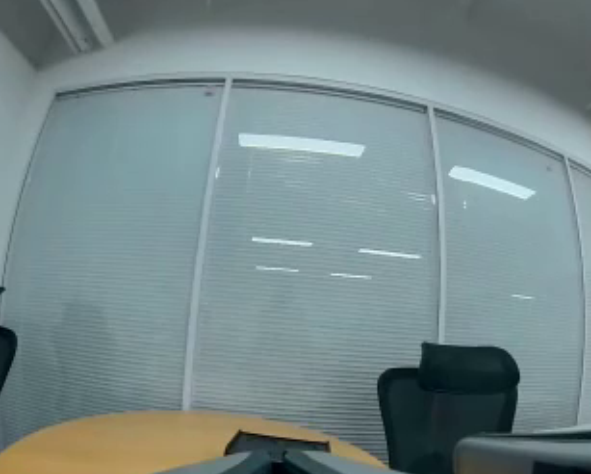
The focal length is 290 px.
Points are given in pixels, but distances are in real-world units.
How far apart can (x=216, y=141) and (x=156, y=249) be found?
23.10 inches

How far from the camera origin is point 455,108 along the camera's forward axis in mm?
1612

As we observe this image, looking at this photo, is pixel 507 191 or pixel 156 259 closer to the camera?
pixel 156 259

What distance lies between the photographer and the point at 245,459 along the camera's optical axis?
0.082m

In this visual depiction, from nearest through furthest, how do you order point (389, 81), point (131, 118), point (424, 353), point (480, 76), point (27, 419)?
point (424, 353) < point (27, 419) < point (131, 118) < point (389, 81) < point (480, 76)

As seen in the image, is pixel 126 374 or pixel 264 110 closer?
pixel 126 374

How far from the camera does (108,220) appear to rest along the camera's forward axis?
3.968 ft

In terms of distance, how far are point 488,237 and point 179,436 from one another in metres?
1.625

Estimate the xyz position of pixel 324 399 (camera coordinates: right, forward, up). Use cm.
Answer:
(12.8, 105.4, -65.4)

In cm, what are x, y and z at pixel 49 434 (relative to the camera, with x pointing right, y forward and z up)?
(-66.1, 49.5, -48.3)

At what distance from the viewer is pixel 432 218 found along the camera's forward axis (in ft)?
4.535

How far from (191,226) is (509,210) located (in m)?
1.640

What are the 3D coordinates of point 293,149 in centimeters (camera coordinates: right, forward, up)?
(-0.7, 141.7, 42.0)

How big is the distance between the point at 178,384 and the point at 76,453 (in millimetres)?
574

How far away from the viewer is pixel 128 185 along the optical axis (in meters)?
1.274

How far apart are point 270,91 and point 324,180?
0.585m

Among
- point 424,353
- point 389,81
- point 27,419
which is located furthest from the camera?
point 389,81

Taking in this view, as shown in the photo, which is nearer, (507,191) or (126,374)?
(126,374)

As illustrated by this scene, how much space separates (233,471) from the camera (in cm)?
7.3

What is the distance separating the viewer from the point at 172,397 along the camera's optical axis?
0.982 metres

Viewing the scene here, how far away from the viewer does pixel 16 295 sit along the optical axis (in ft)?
3.426

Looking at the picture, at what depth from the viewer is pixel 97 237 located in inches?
46.36

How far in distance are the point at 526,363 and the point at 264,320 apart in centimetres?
135.9
